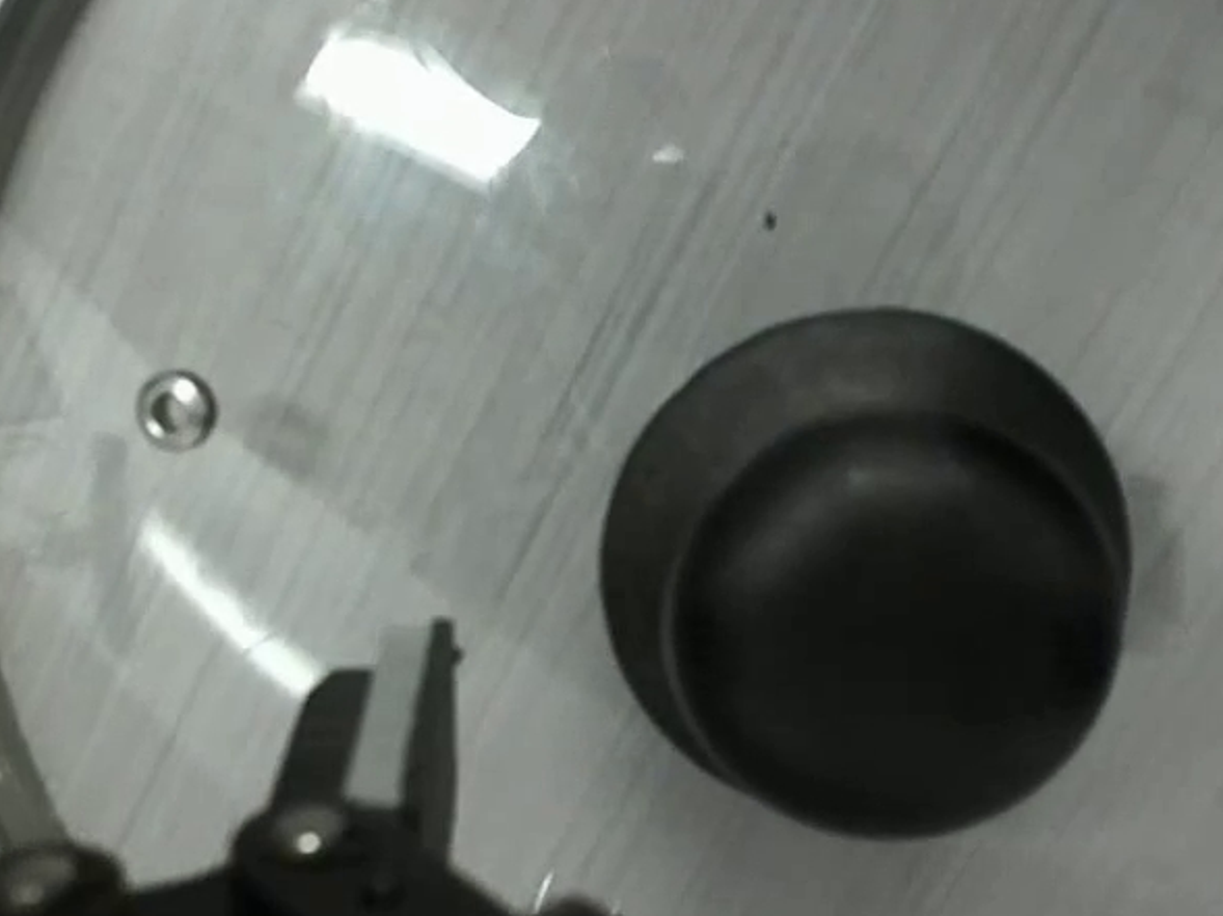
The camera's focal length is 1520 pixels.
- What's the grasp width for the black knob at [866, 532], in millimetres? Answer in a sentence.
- A gripper closing on the black knob at [866, 532] needs an opening of about 56 millimetres.
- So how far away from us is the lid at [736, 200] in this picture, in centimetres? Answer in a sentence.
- The camera is separated from the lid at [736, 200] by 20 centimetres.
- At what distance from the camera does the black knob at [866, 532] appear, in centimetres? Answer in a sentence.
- The black knob at [866, 532] appears at a camera distance of 15 centimetres.
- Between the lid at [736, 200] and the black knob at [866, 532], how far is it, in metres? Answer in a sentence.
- The direct distance between the black knob at [866, 532] and the lid at [736, 200] works out to 0.07 metres.
